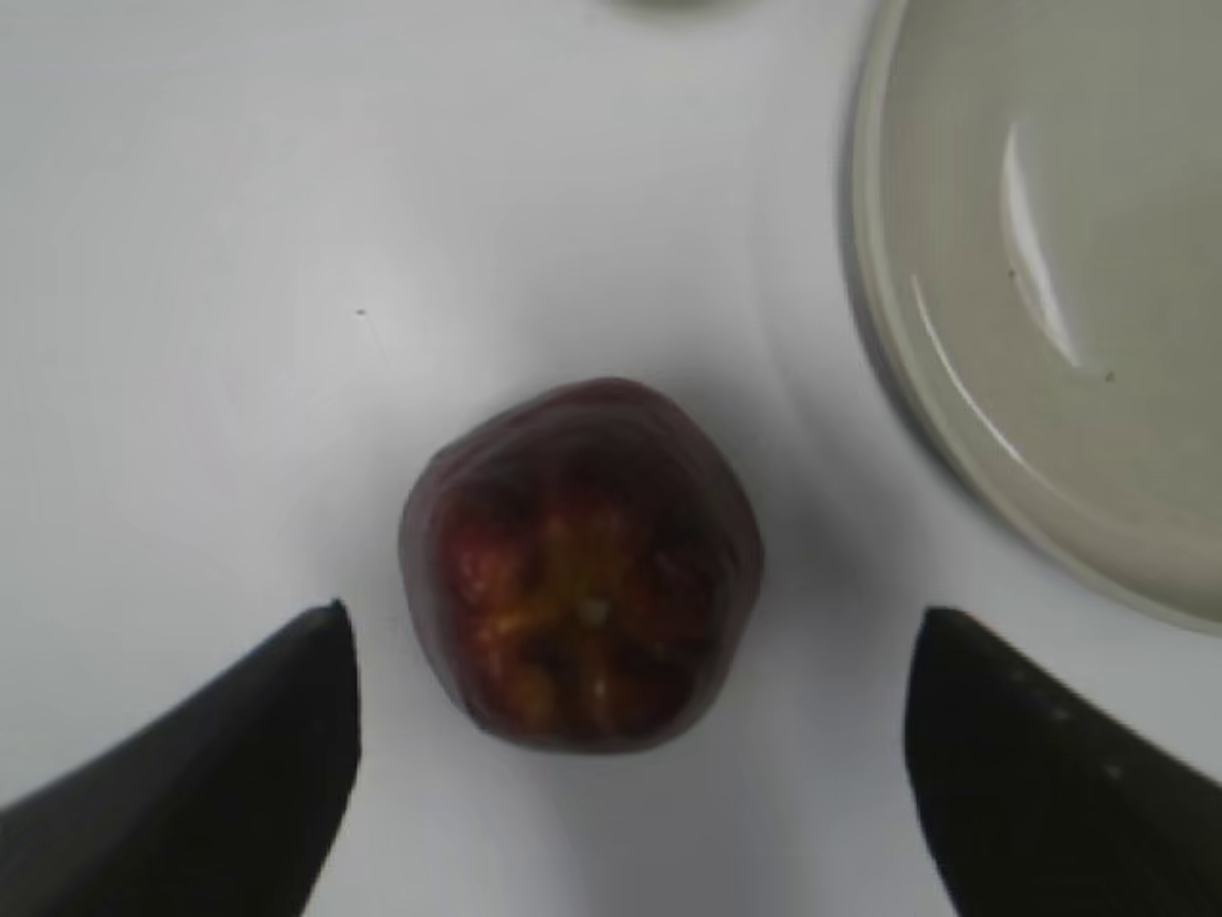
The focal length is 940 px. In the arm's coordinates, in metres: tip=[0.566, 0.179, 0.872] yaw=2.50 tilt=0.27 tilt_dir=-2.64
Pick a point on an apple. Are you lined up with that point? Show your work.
Apple: at (583, 562)
Spot straight below the gripper: (605, 602)
Error right in the picture ≈ -0.003 m
Error up in the picture ≈ 0.006 m
Picture right, in the arm's axes = (cos(yaw), sin(yaw)) = (cos(2.50), sin(2.50)) = (-0.801, 0.598)
Picture up, in the arm's axes = (-sin(yaw), cos(yaw)) = (-0.598, -0.801)
Move = error right × picture right + error up × picture up = -0.003 × (-0.801, 0.598) + 0.006 × (-0.598, -0.801) = (-0.001, -0.007) m
Target = tip + move = (0.566, 0.179) + (-0.001, -0.007) = (0.565, 0.172) m
Length of the move = √((-0.001)² + (-0.007)²) = 0.007 m
Lined up (within 0.02 m)? 0.007 < 0.02, so yes
